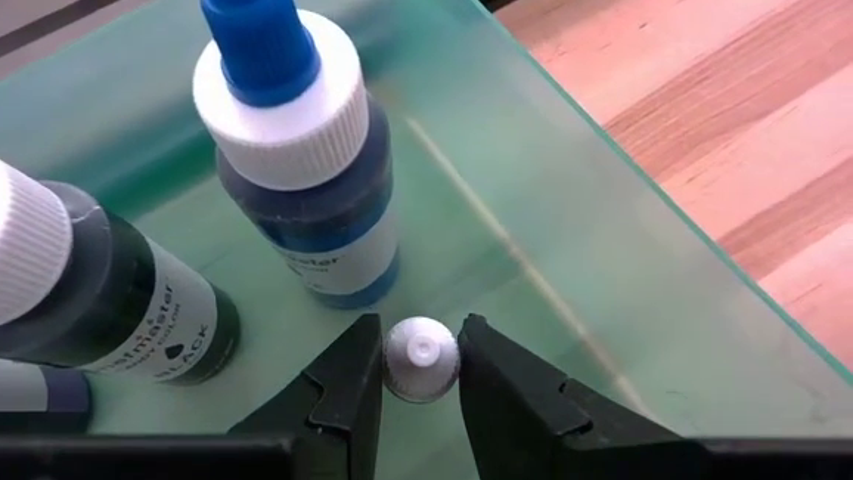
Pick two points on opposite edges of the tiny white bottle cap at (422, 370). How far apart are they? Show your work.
Actual size ≈ 1.8 cm
Opposite edges: (422, 318), (422, 402)
Apparent size = 402 − 318 = 84 px
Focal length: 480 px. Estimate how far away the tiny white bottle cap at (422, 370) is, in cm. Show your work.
Distance from the camera = focal length × actual size ÷ apparent size = 480 × 1.8 ÷ 84 = 10.3 cm
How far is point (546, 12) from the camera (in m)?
0.197
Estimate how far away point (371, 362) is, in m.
0.081
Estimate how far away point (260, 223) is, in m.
0.098
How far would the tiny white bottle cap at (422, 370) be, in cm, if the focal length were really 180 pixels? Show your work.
Distance from the camera = focal length × actual size ÷ apparent size = 180 × 1.8 ÷ 84 = 3.9 cm
